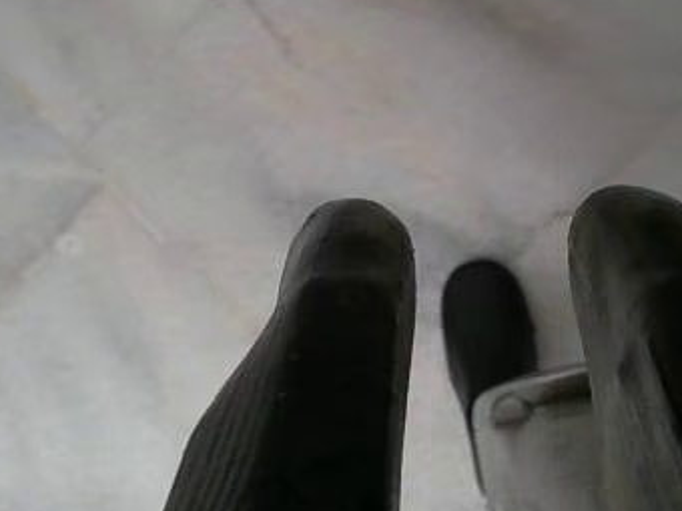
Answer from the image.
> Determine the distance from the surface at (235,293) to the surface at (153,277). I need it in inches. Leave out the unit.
2.7
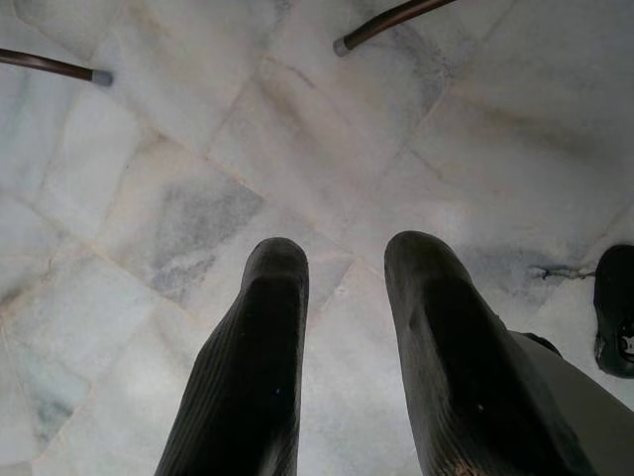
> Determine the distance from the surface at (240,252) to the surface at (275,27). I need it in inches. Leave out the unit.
14.9
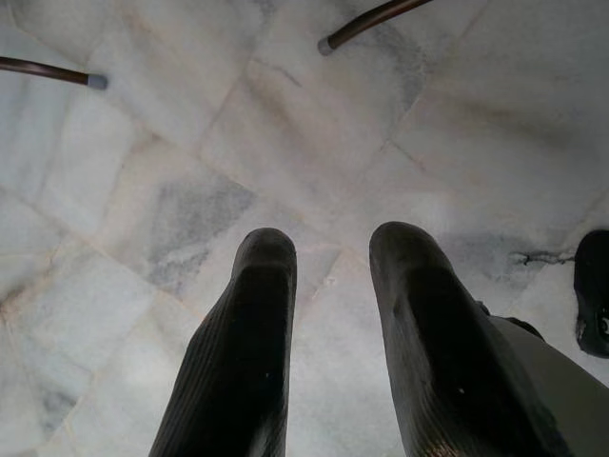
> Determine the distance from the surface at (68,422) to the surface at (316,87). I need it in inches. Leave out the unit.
32.3
